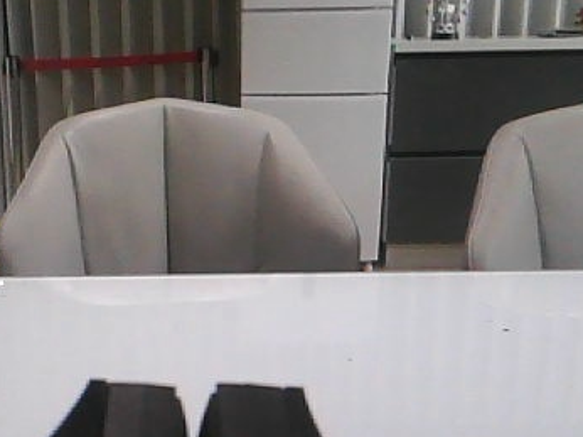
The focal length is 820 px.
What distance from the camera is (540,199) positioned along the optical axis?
1103 millimetres

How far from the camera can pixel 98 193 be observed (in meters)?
1.112

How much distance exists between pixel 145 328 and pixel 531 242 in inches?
21.78

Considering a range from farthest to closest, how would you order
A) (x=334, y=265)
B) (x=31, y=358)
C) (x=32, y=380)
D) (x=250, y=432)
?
(x=334, y=265) > (x=31, y=358) > (x=32, y=380) > (x=250, y=432)

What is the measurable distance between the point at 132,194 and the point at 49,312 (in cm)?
37.9

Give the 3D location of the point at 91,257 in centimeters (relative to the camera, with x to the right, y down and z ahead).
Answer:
(-27.1, 5.2, 110.2)

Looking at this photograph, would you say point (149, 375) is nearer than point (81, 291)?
Yes

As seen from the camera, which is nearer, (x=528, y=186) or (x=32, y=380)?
(x=32, y=380)

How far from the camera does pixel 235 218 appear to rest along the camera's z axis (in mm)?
1148

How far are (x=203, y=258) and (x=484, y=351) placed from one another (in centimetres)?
53.2

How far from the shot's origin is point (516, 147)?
1107mm

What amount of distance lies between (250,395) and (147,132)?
3.543 feet

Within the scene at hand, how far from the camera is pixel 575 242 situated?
3.647ft

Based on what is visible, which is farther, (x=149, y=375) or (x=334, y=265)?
(x=334, y=265)

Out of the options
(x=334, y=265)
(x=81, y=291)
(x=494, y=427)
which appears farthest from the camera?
(x=334, y=265)

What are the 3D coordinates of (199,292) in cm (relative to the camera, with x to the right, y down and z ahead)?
(-9.4, 7.6, 84.5)

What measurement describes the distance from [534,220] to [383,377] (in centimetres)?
51.4

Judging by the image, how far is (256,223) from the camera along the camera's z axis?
114.3cm

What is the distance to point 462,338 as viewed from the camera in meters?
0.738

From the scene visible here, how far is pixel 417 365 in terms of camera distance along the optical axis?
0.675 meters

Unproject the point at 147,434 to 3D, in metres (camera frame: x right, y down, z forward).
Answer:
(-0.018, 0.027, 0.101)

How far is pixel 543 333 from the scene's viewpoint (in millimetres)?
751

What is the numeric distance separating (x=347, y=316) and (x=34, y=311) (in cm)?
30.4
